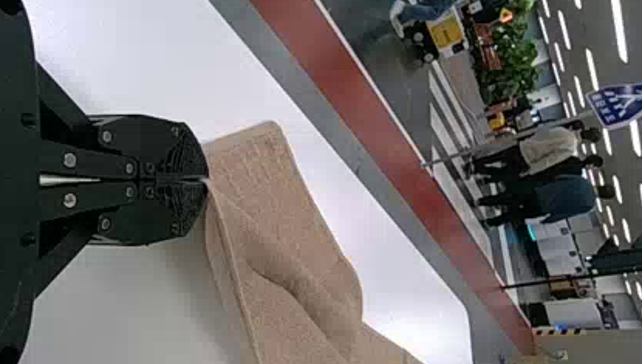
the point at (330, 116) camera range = 232 centimeters
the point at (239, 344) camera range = 32 centimeters
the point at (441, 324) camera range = 74 centimeters
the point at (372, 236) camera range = 60 centimeters
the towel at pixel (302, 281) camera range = 40 centimeters
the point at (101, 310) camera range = 25 centimeters
